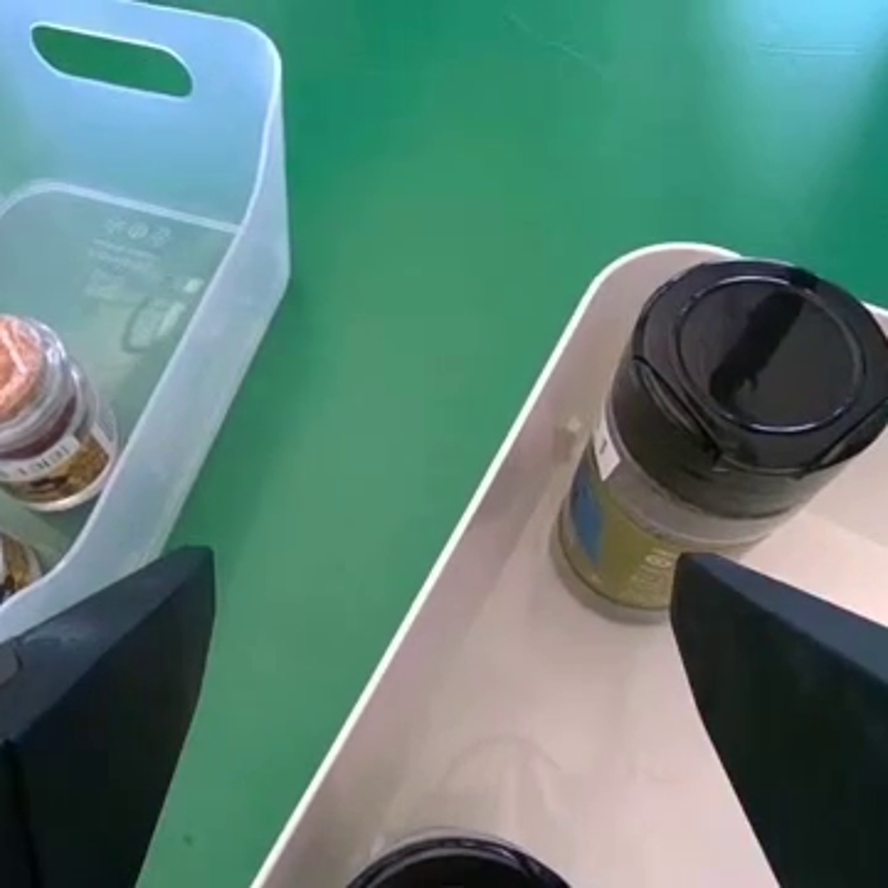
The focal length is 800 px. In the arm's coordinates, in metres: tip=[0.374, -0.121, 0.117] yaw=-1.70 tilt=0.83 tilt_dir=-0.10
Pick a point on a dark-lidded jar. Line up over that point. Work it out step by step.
Dark-lidded jar: at (728, 432)
Going straight down, the gripper lands at: (415, 674)
Error right in the image ≈ 0.052 m
Error up in the image ≈ 0.031 m
Image right, in the arm's axes = (cos(yaw), sin(yaw)) = (cos(-1.70), sin(-1.70)) = (-0.129, -0.992)
Image up, in the arm's axes = (-sin(yaw), cos(yaw)) = (0.992, -0.129)
Move = error right · image right + error up · image up = 0.052 · (-0.129, -0.992) + 0.031 · (0.992, -0.129) = (0.024, -0.056) m
New position = tip + move = (0.374, -0.121) + (0.024, -0.056) = (0.398, -0.177) m
Length of the move = √(0.024² + (-0.056)²) = 0.061 m
Lined up before the move (within 0.02 m)? 0.061 ≥ 0.02, so no
